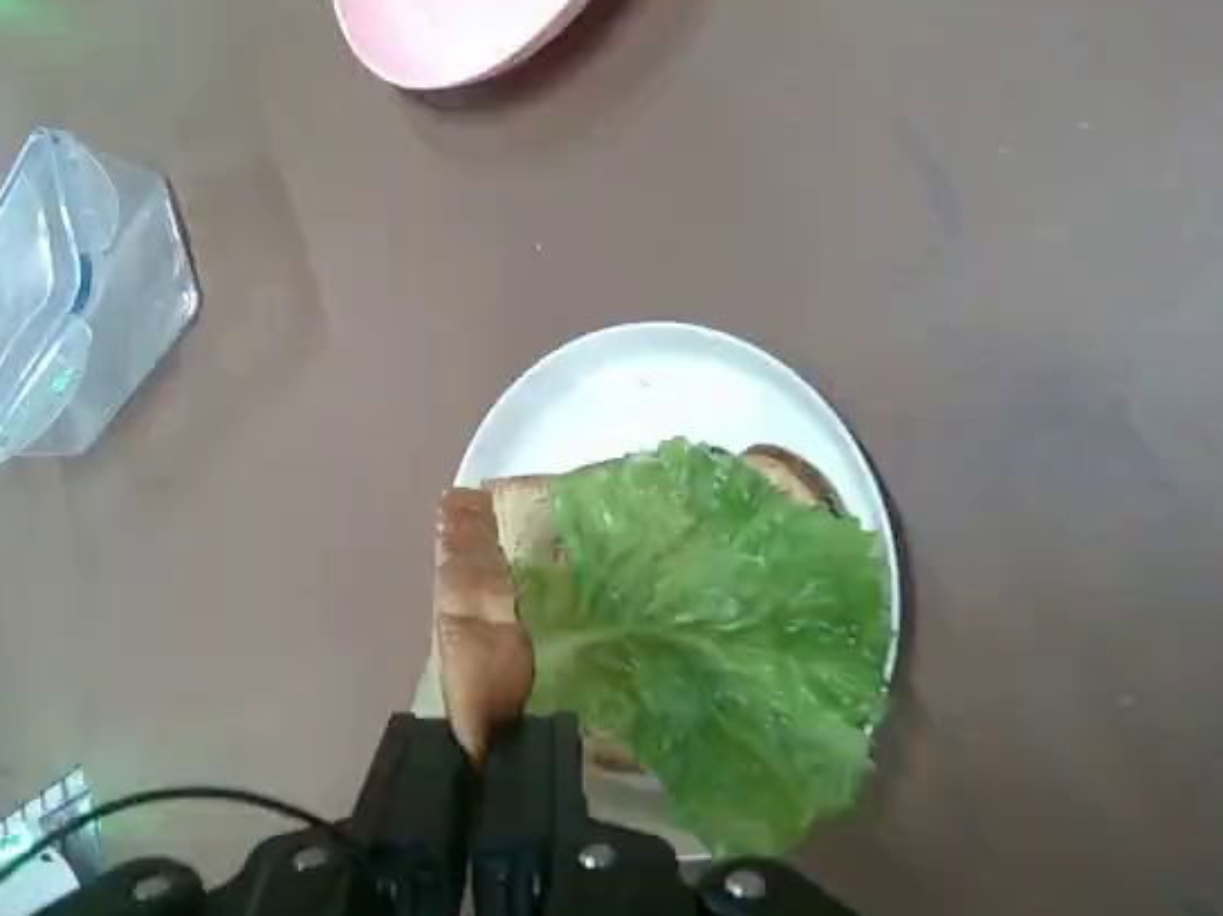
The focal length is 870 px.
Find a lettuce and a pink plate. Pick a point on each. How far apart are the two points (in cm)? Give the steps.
Lettuce: pixel (723, 636), depth ≈ 25.8 cm
Pink plate: pixel (470, 1), depth ≈ 38.8 cm
Difference in the image plane ≈ 27.7 cm
Depth difference = 38.8 − 25.8 = 13.0 cm
Total distance = √(difference in the image plane² + depth difference²) = √(27.7² + 13.0²) = 30.6 cm
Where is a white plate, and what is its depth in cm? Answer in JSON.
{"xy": [656, 378], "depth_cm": 31.8}
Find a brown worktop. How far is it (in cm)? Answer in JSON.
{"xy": [1071, 207], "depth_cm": 24.3}
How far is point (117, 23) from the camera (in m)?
0.631
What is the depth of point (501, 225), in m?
0.380
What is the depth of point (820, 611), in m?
0.251
